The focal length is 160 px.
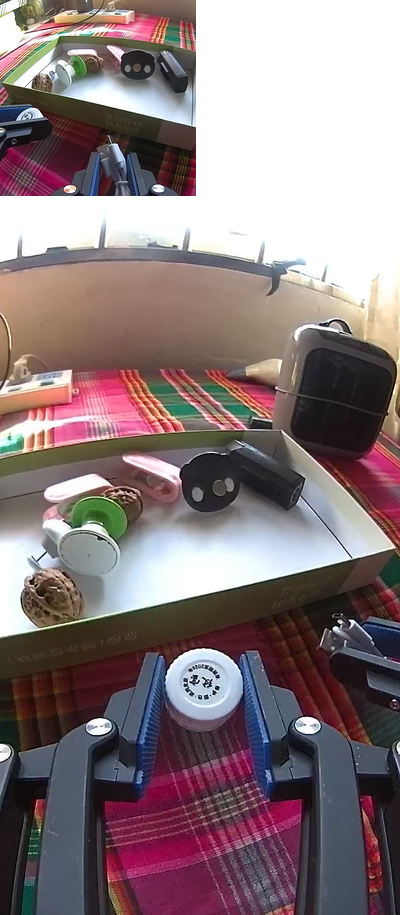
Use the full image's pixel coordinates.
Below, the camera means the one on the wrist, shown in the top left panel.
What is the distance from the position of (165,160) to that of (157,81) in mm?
114

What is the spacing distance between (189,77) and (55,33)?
35.1 cm

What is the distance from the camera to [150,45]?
23.1cm

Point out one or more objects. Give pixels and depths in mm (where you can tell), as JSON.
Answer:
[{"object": "box", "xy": [179, 132], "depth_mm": 125}, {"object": "coiled white USB cable", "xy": [117, 177]}]

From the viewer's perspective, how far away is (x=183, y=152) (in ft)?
0.445

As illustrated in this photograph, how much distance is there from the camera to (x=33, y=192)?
0.125 m

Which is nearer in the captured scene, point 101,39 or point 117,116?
point 117,116

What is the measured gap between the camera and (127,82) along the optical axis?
218 millimetres

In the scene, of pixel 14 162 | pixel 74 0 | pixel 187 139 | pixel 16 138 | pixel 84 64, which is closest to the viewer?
pixel 16 138

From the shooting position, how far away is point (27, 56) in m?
0.333

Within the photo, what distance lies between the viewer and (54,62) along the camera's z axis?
0.285 meters

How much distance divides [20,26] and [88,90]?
53.3 centimetres

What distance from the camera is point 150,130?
0.453 ft

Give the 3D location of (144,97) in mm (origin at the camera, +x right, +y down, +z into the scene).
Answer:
(57, -1, 194)

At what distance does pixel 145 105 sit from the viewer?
185 millimetres

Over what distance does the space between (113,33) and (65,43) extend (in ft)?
0.395

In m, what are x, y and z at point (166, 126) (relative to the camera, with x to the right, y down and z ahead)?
(0.057, 0.023, 0.127)

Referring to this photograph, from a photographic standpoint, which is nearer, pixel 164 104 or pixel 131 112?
pixel 131 112
